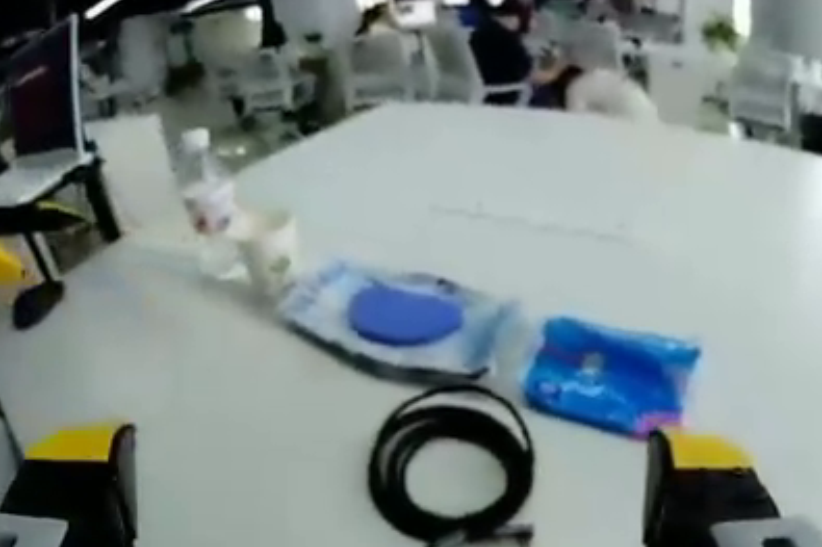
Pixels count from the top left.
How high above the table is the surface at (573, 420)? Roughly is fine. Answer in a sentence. It's 0.00 meters up.
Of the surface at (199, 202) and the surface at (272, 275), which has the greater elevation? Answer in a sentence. It's the surface at (199, 202).
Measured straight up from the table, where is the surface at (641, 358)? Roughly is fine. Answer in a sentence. It's 0.03 meters up.
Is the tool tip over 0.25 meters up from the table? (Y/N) N
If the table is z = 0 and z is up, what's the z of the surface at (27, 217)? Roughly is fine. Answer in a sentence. Its height is 0.18 meters.
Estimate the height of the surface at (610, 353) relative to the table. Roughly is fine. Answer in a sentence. It's 0.03 meters up.
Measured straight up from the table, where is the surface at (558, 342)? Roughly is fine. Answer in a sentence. Its height is 0.03 meters.
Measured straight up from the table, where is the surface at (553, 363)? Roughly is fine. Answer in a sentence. Its height is 0.02 meters.
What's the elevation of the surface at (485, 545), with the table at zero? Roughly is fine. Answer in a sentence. It's 0.00 meters up.
